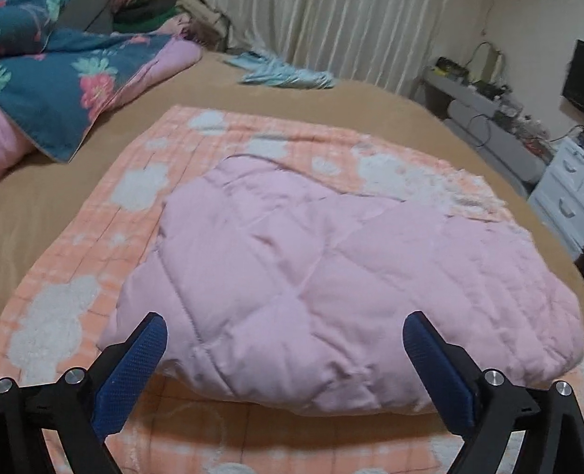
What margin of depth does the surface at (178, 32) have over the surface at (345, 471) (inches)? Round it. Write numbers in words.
forty-nine inches
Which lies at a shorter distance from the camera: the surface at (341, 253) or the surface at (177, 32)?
the surface at (341, 253)
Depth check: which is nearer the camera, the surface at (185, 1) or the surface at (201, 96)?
the surface at (201, 96)
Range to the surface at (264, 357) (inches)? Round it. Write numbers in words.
six inches
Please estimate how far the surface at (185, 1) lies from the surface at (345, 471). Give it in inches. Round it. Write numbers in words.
ninety-nine inches
